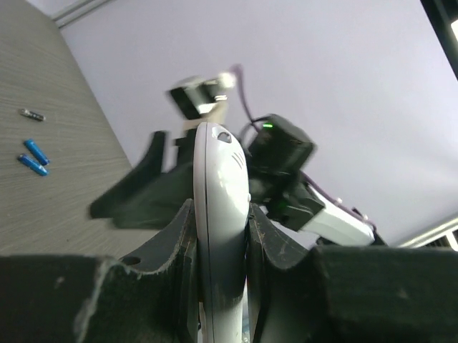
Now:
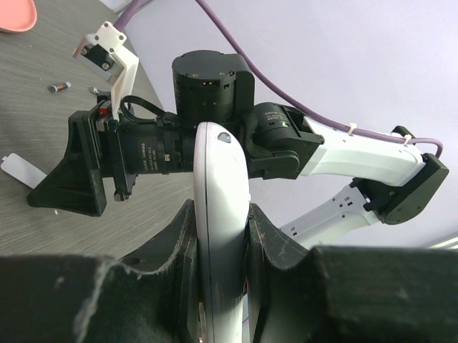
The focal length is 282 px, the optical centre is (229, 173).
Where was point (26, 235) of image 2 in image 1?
out of view
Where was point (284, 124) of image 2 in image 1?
hidden
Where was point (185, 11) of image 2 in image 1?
[133, 23]
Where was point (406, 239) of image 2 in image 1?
hidden
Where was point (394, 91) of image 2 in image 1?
[340, 111]
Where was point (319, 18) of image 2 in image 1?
[269, 39]
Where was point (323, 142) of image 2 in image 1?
moved
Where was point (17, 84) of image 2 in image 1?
out of view
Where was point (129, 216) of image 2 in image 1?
hidden
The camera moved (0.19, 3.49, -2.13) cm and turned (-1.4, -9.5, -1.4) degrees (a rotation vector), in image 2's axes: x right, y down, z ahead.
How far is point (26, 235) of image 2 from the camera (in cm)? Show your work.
In image 1: out of view, so can't triangulate
Estimated depth ≈ 26.9 cm
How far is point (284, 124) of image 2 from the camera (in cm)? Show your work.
In image 1: hidden, so can't triangulate
Estimated depth ≈ 29.1 cm
